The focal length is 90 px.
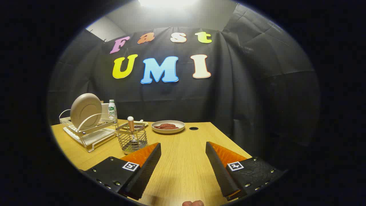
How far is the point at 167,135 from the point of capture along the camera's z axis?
1.388ft

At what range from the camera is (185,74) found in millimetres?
801

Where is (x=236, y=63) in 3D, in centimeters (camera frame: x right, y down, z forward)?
(46.0, -44.7, 67.1)

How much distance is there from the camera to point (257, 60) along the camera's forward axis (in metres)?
0.49

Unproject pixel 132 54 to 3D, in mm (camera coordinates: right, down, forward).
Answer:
(-581, -651, 739)

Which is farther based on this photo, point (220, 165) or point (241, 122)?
point (241, 122)

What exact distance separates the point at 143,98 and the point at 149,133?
45.9 centimetres

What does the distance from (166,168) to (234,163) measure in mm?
194

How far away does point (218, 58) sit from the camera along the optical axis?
784 millimetres

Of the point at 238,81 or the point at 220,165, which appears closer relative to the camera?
the point at 220,165

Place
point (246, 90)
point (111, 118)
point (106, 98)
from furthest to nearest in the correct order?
point (106, 98), point (246, 90), point (111, 118)

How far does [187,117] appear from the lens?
81.1cm

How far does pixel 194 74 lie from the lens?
0.80 meters

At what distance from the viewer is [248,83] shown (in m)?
0.60

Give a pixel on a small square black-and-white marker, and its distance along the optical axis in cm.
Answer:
(130, 165), 6.0 cm

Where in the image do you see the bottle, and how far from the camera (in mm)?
(112, 110), 483 mm

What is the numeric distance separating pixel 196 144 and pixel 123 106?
779 millimetres

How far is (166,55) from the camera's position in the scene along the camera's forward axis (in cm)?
77.9

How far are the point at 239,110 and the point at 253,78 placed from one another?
320mm

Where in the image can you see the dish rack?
(88, 132)
